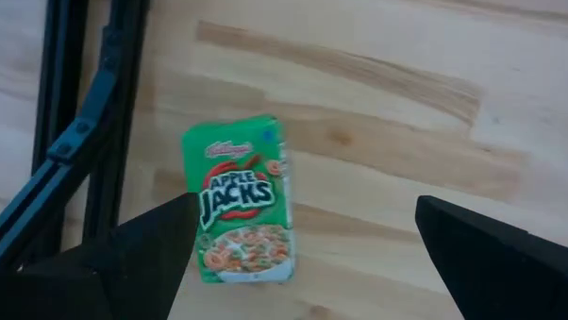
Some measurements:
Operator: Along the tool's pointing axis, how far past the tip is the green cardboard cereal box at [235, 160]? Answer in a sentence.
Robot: I'd say 4.6 inches.
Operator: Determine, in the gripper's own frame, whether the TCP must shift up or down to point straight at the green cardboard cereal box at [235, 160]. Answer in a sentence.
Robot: Go down.
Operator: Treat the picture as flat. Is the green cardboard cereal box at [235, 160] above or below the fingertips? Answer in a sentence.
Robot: The green cardboard cereal box at [235, 160] appears above the fingertips in the picture.
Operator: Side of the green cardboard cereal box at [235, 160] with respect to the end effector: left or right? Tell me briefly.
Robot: Left, that's it.
